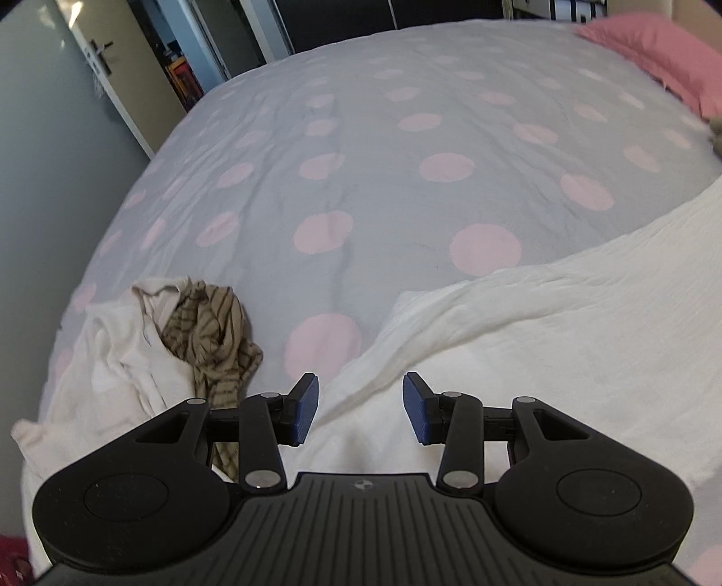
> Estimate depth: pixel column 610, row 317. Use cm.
21.6 centimeters
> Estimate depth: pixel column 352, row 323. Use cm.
31.0 centimeters
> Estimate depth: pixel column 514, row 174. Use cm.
37.9 centimeters
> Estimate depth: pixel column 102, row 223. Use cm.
126.6 centimeters
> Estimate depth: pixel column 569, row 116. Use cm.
44.3 centimeters
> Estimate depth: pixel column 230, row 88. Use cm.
100.0 centimeters
